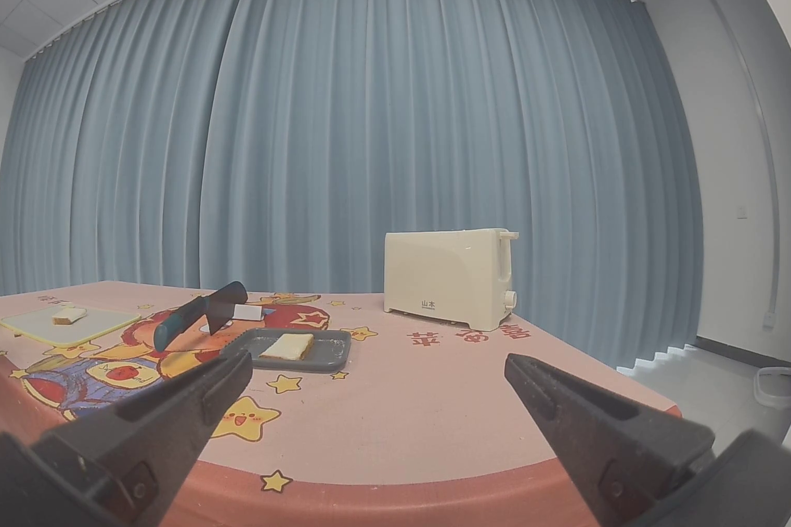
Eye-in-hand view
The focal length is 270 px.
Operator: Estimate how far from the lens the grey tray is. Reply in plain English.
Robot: Approximately 11.1 inches.
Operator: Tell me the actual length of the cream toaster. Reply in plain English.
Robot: About 9.2 inches.
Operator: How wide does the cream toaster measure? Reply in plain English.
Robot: About 5.9 inches.
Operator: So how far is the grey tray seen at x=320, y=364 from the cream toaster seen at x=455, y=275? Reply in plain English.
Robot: That's roughly 9.9 inches.
